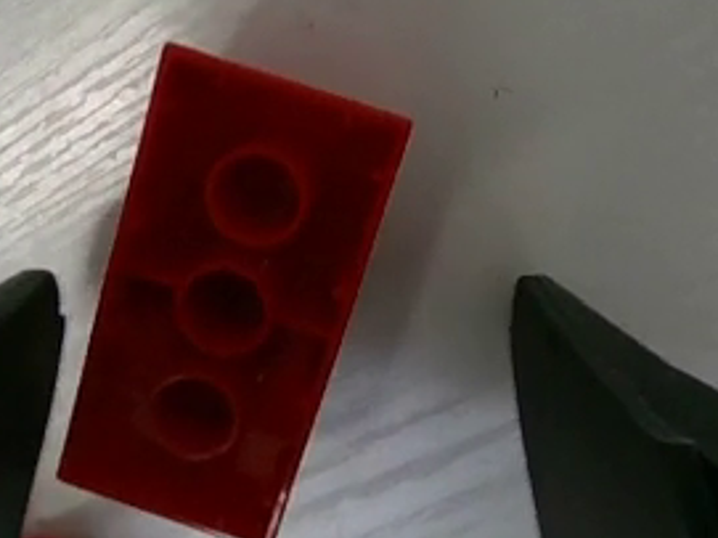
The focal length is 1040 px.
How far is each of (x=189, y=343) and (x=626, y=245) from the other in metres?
0.062

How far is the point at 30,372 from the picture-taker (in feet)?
0.441

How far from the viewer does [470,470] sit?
0.163 metres

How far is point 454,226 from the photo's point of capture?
0.491 ft

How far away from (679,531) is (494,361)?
7.6 centimetres

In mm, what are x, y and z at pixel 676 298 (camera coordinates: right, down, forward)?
(45, 4, 150)

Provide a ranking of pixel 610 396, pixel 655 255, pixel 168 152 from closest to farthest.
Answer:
pixel 610 396 → pixel 168 152 → pixel 655 255

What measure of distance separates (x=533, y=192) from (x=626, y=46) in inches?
0.93

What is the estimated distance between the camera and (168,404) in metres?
0.140

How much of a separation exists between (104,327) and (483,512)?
6.7 centimetres

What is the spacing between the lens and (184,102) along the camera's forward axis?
12.5 centimetres

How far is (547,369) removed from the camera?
0.412ft

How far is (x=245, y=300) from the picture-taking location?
137 mm

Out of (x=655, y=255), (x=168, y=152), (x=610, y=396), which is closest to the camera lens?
(x=610, y=396)

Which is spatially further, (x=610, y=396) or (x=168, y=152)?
(x=168, y=152)

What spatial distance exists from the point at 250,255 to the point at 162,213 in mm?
12

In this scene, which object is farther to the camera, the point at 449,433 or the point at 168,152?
the point at 449,433

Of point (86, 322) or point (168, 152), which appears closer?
point (168, 152)

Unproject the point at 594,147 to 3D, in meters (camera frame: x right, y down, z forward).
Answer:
(0.032, -0.017, 0.144)

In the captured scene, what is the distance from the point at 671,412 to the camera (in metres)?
0.096

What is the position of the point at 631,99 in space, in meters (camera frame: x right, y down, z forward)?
(0.037, -0.023, 0.141)

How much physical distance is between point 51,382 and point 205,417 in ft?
0.075

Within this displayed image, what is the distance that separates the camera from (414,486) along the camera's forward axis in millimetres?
165
